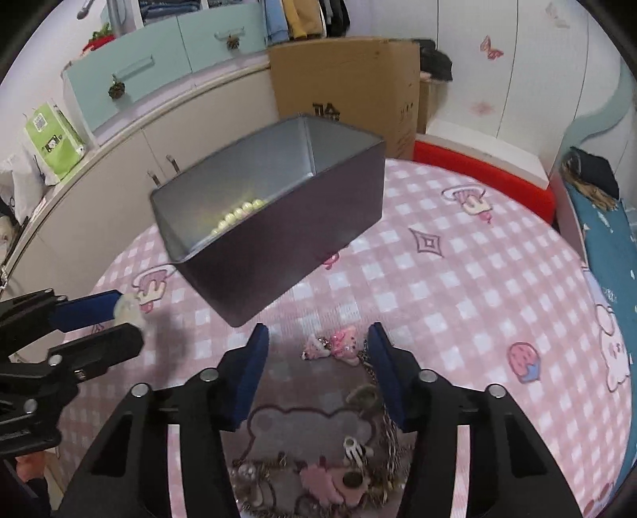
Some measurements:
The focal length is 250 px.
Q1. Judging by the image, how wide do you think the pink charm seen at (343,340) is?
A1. 1.5 cm

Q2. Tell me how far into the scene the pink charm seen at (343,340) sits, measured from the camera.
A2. 13.5 cm

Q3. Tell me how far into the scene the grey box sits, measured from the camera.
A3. 12.9 cm

